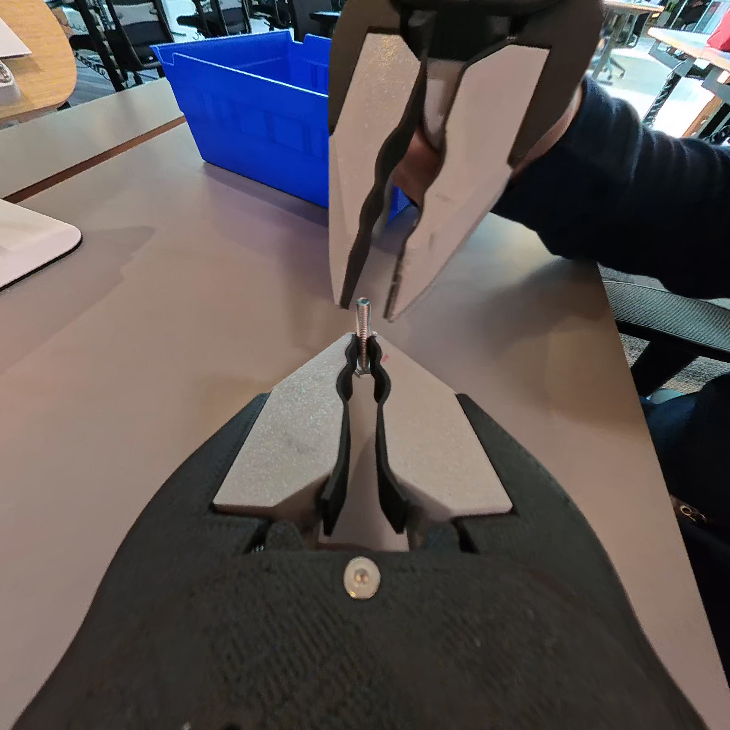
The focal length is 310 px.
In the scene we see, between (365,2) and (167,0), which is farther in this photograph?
(167,0)

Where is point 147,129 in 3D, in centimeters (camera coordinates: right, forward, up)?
(-31.3, 44.2, 34.0)

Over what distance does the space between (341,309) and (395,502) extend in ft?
0.641

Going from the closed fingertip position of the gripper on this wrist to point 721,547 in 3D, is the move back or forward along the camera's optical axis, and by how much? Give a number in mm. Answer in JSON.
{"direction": "forward", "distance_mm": 56}

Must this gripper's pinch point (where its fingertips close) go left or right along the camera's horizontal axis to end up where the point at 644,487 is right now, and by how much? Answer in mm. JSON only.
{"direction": "right", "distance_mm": 164}

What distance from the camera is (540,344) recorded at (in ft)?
0.797

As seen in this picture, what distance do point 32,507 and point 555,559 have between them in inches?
8.81

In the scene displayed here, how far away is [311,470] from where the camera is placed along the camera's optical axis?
0.071 m

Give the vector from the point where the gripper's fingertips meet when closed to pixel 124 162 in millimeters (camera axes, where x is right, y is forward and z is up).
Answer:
(-295, 224, 233)

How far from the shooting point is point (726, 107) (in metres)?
1.941

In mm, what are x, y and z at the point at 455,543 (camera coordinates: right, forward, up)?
(17, 58, -34)

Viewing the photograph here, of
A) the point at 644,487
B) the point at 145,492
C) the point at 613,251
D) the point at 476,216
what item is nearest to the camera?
the point at 476,216

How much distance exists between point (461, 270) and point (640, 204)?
0.444 feet

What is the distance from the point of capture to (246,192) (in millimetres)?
353

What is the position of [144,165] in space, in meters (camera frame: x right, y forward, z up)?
(-0.269, 0.374, 0.244)

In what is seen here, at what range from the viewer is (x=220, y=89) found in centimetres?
30.0

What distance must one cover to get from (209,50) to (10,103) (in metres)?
0.250

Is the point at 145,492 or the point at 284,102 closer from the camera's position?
the point at 145,492

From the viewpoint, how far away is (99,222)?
0.980ft

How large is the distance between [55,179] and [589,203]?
531 millimetres

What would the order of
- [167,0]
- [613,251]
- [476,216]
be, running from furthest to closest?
[167,0] → [613,251] → [476,216]

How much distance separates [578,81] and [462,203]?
52 mm

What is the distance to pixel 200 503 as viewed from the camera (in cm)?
6.5

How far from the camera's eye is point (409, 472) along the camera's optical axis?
71 millimetres

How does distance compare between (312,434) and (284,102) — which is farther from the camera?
(284,102)

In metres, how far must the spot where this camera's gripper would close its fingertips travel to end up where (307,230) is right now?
0.213

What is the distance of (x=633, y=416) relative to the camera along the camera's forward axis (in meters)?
0.209
